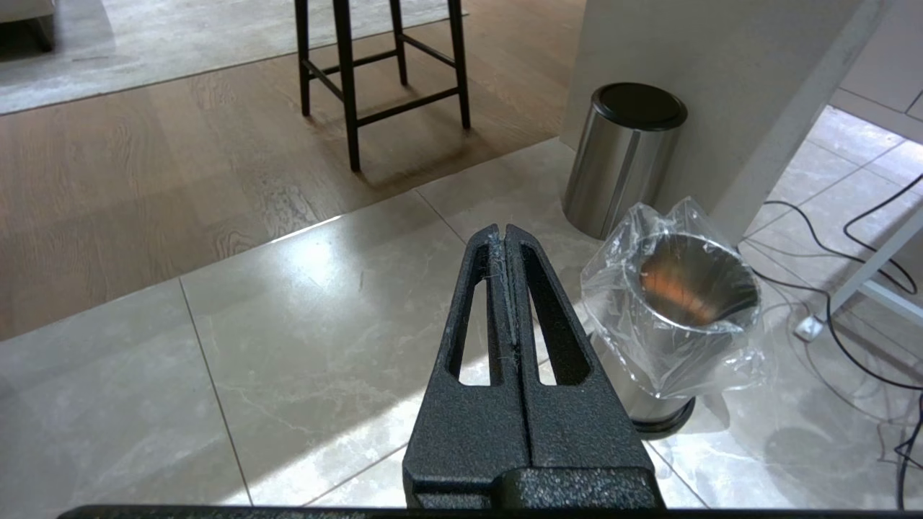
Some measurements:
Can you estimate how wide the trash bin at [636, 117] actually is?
Probably around 19.7 cm.

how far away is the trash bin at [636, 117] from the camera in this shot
Roughly 98.0 cm.

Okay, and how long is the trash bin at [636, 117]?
37.2 cm, roughly.

